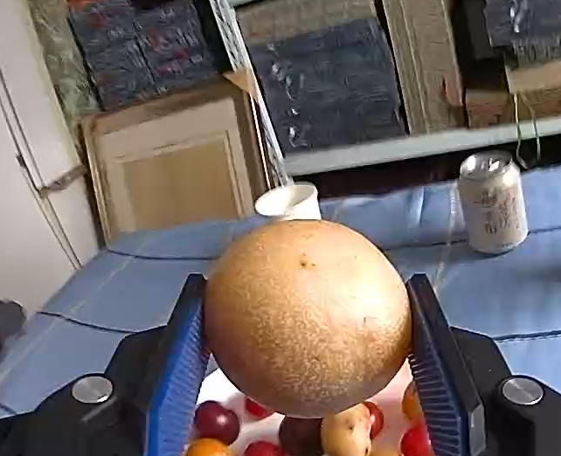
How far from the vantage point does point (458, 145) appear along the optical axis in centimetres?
136.2

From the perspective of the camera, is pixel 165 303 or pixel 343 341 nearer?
pixel 343 341

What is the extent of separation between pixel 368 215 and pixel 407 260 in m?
0.12

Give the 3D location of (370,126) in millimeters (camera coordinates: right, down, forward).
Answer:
(246, -278, 1449)

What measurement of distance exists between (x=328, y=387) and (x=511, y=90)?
1.30m

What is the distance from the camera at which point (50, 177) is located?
5.407 feet

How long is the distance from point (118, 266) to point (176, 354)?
717 mm

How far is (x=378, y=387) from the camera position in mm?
112

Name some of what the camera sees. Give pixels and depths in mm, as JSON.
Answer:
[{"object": "round golden-brown fruit", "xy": [307, 317], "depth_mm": 104}]

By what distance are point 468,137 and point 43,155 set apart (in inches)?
51.11

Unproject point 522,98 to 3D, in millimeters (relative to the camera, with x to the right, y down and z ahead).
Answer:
(603, -311, 1215)

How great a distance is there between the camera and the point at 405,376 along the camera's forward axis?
1.316 feet

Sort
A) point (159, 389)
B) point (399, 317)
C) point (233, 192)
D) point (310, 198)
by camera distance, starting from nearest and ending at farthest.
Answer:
point (159, 389) → point (399, 317) → point (310, 198) → point (233, 192)

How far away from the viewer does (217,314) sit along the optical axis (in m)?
0.11

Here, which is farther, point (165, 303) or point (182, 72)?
point (182, 72)

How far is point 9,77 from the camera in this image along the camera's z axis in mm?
1494

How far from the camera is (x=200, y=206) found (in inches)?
62.09

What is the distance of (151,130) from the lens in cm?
158.3
